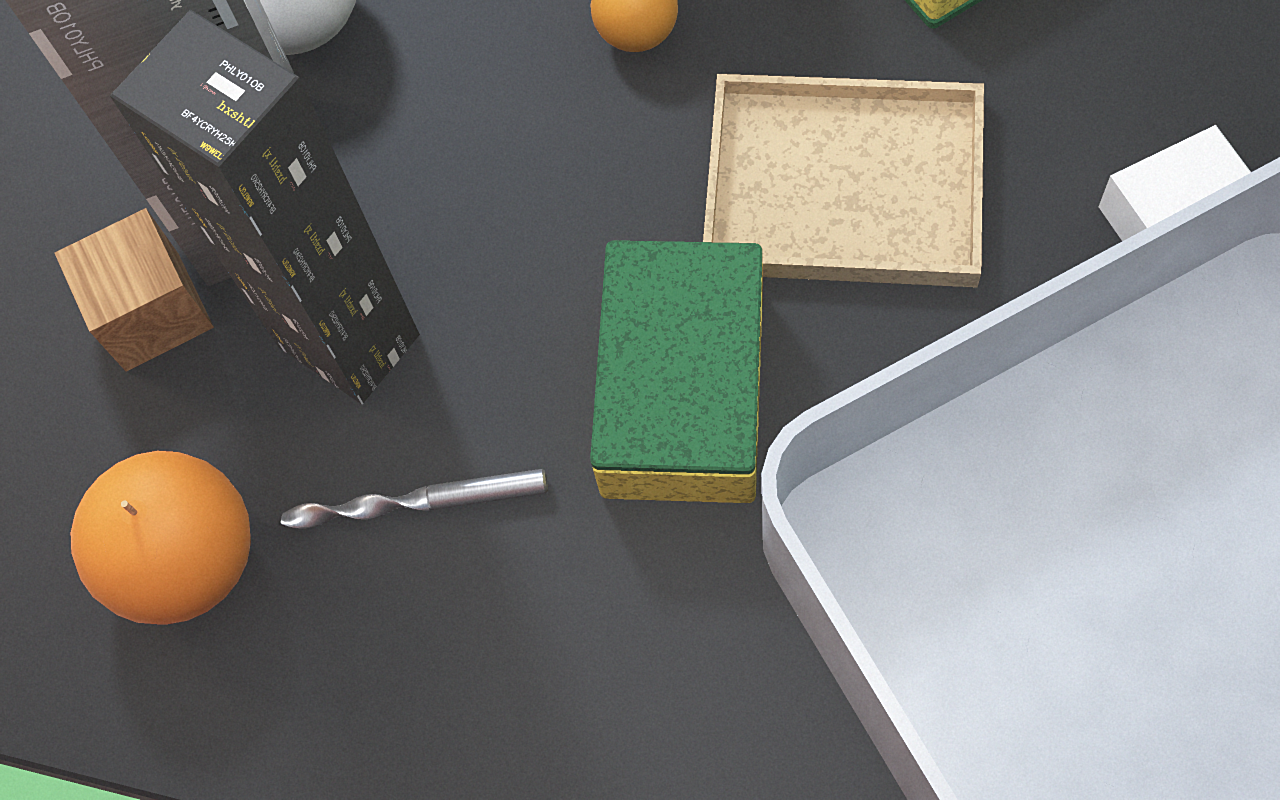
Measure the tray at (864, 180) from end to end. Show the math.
Actual size ≈ 11.4 cm
Endpoints: (709, 175), (981, 185)
Size in the image = √((981 - 709)² + (185 - 175)²) = 272 px
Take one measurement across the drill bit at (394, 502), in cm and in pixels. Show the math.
Actual size ≈ 10.7 cm
Endpoints: (281, 519), (546, 480)
Size in the image = √((546 - 281)² + (519 - 480)²) = 268 px
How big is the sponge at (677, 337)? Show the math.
Actual size ≈ 10.2 cm
Endpoints: (672, 500), (680, 242)
Size in the image = √((680 - 672)² + (500 - 242)²) = 258 px
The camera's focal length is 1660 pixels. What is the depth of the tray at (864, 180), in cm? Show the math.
Distance = focal length × actual size / size in the image = 1660 × 11.4 / 272 = 69.6 cm
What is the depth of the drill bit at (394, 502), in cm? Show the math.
Distance = focal length × actual size / size in the image = 1660 × 10.7 / 268 = 66.3 cm
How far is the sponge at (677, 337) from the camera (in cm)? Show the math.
Distance = focal length × actual size / size in the image = 1660 × 10.2 / 258 = 65.6 cm
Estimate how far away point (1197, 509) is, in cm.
64.4
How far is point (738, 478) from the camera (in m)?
0.632
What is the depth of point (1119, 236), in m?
0.692
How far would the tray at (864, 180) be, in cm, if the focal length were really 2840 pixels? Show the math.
Distance = focal length × actual size / size in the image = 2840 × 11.4 / 272 = 119.0 cm
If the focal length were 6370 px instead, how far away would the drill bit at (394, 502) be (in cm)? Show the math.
Distance = focal length × actual size / size in the image = 6370 × 10.7 / 268 = 254.3 cm
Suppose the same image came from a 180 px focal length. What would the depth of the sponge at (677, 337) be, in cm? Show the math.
Distance = focal length × actual size / size in the image = 180 × 10.2 / 258 = 7.1 cm
